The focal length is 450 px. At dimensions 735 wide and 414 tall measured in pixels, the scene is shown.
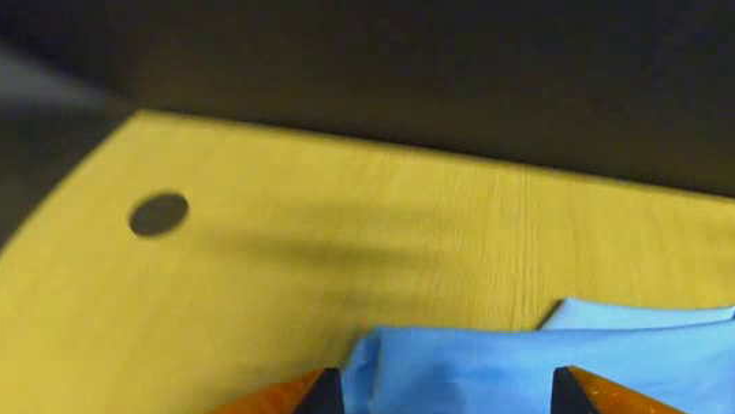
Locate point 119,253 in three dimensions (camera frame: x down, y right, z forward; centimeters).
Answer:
(4.6, -21.3, 32.7)

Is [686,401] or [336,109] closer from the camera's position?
[686,401]

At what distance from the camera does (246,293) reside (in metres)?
0.299

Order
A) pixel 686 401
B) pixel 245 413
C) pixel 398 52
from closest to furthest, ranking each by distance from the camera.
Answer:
pixel 245 413, pixel 686 401, pixel 398 52

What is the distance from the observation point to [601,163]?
12.72 inches

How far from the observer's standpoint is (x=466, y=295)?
0.288 metres

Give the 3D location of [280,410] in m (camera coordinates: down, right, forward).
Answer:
(0.067, -0.028, 0.114)

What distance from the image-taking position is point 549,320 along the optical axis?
0.259 meters

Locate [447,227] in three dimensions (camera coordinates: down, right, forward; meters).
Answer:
(0.018, 0.061, 0.331)

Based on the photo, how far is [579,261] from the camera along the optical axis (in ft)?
0.977

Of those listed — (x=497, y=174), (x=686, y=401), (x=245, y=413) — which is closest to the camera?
(x=245, y=413)

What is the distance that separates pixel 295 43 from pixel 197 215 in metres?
0.177

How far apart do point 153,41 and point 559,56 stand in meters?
0.330

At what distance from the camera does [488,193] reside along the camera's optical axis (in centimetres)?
35.2

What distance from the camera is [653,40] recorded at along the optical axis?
0.680 feet

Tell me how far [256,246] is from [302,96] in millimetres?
141

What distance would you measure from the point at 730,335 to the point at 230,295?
1.170 ft

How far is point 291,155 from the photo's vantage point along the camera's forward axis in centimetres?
39.8

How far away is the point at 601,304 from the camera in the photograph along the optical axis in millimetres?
263

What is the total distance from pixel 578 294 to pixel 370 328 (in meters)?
0.148

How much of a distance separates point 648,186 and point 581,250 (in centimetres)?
11.8

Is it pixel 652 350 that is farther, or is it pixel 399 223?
pixel 399 223

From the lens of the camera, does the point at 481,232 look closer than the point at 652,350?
No
